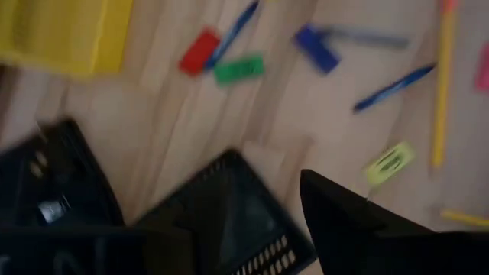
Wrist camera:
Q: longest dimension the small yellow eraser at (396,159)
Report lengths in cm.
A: Roughly 5.4 cm
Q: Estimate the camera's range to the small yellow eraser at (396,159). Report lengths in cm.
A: Roughly 24.4 cm
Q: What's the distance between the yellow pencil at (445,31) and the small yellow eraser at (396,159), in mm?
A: Roughly 137 mm
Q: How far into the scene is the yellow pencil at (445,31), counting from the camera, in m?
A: Roughly 0.245 m
